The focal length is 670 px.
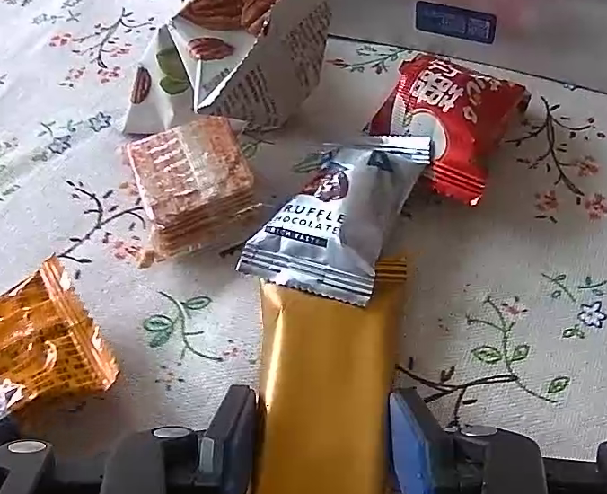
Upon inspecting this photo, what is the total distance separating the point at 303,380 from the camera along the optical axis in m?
0.143

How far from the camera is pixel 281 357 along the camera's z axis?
0.484ft

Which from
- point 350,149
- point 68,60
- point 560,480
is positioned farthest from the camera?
point 68,60

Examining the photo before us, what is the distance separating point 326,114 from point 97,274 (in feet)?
0.333

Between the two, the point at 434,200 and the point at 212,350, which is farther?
the point at 434,200

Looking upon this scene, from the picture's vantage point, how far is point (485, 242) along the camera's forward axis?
20.3cm

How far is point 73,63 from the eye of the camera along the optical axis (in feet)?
0.922

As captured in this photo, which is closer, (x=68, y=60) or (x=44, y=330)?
(x=44, y=330)

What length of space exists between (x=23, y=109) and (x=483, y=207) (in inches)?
7.55

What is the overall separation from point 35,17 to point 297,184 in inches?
7.36

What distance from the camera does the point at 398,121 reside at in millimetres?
205

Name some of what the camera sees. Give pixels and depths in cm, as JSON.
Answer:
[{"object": "grey snack box", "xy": [593, 59], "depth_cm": 23.2}, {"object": "long gold bar", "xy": [329, 392], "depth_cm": 14.1}, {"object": "silver chocolate packet", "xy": [338, 221], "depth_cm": 18.4}]

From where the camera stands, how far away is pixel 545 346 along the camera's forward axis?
0.180m

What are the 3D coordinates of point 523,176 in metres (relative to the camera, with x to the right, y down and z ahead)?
(0.075, -0.024, 0.218)

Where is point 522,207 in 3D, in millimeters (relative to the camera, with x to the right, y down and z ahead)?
(71, -13, 211)

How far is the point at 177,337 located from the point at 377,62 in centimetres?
13.9

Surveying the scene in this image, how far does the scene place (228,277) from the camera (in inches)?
7.98

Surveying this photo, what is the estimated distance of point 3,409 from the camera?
0.157 m
